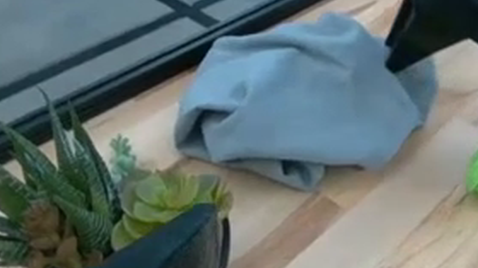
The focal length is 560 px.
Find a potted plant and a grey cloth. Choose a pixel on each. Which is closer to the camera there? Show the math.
Potted plant: at (81, 207), depth ≈ 27.6 cm
Grey cloth: at (296, 104), depth ≈ 41.2 cm
Compare the depths: 27.6 < 41.2
Closer: potted plant
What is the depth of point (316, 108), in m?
0.42
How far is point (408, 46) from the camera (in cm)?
42.0
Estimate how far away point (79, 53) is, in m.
2.12
